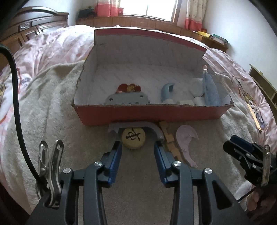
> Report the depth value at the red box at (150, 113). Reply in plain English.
Maybe 12.9 cm.
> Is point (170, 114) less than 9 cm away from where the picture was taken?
Nope
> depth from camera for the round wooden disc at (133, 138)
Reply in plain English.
13.2 cm or so.
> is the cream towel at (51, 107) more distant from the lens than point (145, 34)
Nope
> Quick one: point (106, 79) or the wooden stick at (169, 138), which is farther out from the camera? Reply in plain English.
point (106, 79)
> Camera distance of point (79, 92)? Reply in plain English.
Roughly 12.1 cm.
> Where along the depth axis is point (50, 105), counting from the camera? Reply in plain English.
I'd say 14.4 cm.
